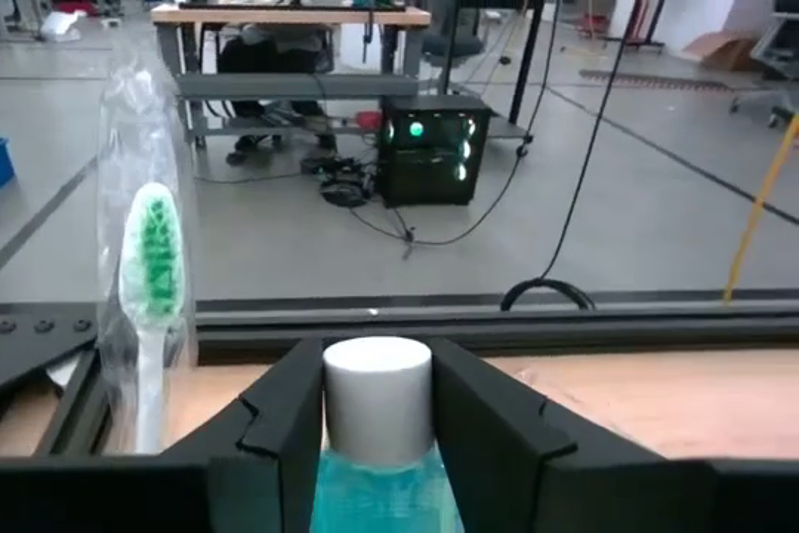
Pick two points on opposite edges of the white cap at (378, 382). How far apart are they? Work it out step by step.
Real size ≈ 2.7 cm
Endpoints: (377, 336), (381, 465)
Apparent size = √((381 - 377)² + (465 - 336)²) = 129 px
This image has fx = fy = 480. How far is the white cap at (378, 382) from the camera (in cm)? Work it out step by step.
Distance from the camera = focal length × real size / apparent size = 480 × 2.7 / 129 = 10.0 cm
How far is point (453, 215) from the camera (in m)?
2.276
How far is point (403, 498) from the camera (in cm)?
9.5
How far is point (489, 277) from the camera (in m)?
1.850
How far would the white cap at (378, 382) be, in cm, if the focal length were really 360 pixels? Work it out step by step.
Distance from the camera = focal length × real size / apparent size = 360 × 2.7 / 129 = 7.5 cm
